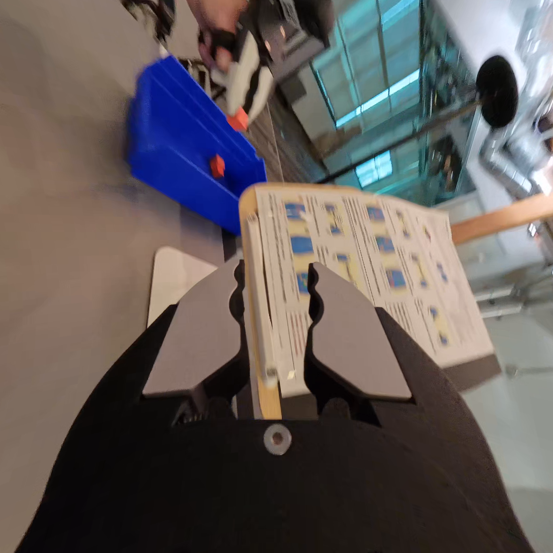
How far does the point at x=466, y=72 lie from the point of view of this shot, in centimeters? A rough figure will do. About 325 centimeters.
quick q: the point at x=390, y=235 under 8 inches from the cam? No.
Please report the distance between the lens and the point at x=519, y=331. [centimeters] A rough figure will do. The camera is 329 centimeters from the point at x=519, y=331.
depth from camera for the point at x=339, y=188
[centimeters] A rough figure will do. 39 centimeters.
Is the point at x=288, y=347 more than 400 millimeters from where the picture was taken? No.
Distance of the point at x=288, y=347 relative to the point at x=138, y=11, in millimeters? Around 962 millimeters, point to point.
